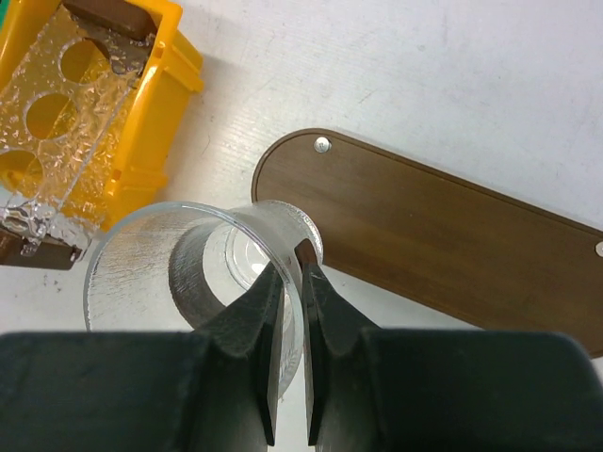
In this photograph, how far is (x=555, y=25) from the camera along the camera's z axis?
0.293 m

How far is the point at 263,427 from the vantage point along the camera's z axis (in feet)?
0.238

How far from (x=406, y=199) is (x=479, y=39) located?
0.148 metres

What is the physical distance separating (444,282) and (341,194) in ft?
0.338

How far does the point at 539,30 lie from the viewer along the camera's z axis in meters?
0.294

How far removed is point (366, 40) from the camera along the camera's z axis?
31.0cm

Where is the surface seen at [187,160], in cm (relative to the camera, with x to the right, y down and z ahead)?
(-10.0, -5.7, 33.0)

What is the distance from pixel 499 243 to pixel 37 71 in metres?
0.351

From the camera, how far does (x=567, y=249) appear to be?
0.270 m

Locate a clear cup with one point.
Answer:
(141, 258)

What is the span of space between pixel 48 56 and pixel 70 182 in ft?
0.302

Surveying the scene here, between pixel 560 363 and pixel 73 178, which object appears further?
pixel 73 178

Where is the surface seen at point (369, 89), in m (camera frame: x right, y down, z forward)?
(0.059, -0.113, 0.311)

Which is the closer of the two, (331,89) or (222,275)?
(222,275)

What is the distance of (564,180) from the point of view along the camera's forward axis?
294mm

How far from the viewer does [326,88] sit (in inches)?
12.40

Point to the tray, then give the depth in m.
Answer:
(443, 235), 0.281 m

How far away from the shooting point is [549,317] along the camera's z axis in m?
0.273
